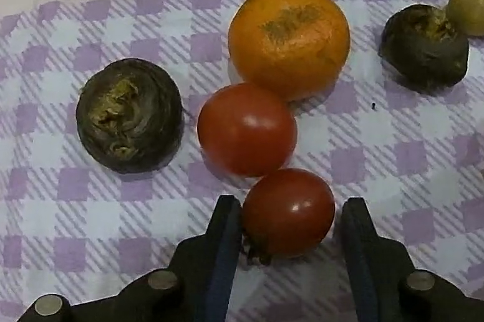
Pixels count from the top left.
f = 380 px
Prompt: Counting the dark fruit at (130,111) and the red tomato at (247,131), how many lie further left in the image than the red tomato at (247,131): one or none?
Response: one

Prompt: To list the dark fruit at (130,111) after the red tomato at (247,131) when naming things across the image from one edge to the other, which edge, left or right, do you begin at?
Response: right

